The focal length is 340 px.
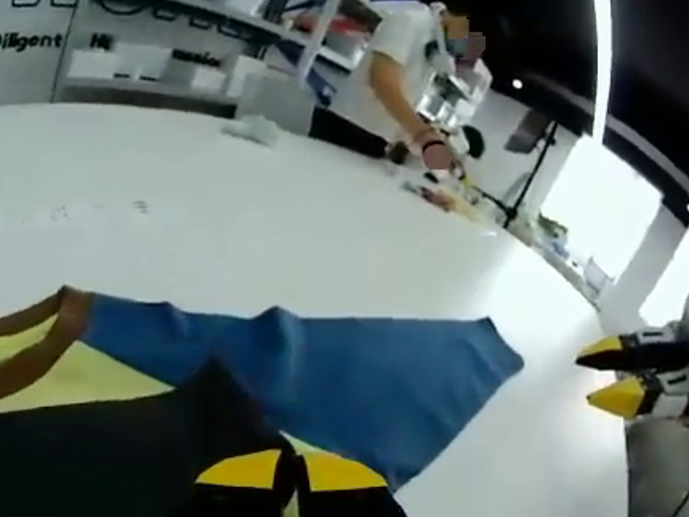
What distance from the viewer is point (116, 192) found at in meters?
0.287

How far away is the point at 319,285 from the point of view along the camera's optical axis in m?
0.305

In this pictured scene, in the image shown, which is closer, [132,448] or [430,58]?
[132,448]

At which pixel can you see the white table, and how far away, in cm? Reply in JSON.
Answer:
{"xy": [178, 253], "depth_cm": 24.9}

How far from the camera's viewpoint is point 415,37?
1.108 m

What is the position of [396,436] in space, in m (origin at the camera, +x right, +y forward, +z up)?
(0.035, 0.189, -0.108)

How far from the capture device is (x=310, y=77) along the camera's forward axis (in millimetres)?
2918

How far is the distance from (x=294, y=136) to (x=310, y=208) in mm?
653

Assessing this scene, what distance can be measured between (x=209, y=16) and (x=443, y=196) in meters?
2.134

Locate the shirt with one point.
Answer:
[4, 468]

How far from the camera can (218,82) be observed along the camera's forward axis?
186.5 cm

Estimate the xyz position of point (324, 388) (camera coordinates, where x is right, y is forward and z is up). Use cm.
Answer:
(-1.1, 19.7, -7.9)

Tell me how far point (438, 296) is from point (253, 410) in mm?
307

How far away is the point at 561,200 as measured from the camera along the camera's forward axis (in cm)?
467.4

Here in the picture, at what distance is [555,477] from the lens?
0.215 metres

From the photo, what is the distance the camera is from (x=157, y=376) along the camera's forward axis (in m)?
0.144

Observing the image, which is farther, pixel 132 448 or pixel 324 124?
pixel 324 124

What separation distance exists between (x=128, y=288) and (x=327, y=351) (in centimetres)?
14.3

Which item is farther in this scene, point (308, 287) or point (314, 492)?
point (308, 287)
